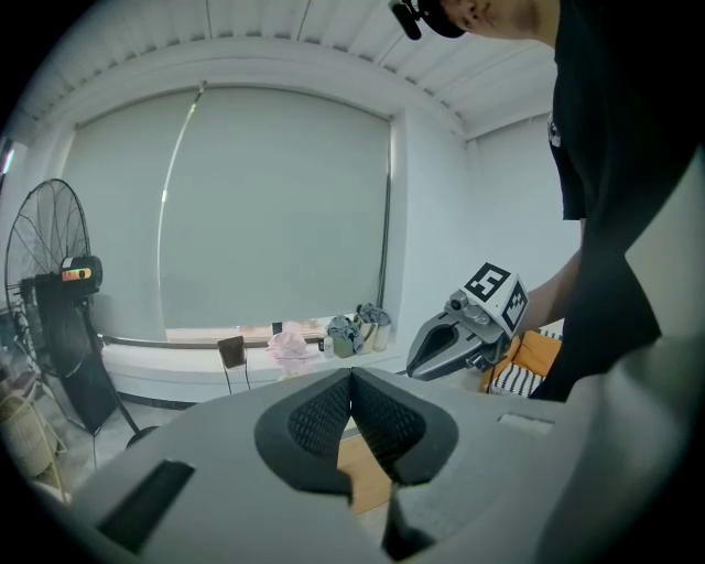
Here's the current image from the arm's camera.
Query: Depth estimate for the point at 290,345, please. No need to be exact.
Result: about 4 ft
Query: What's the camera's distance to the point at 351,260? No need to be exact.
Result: about 5 ft
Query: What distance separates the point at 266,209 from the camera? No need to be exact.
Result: about 4 ft
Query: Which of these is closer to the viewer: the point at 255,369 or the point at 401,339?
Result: the point at 255,369
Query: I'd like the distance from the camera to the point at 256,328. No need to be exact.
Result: about 4 ft
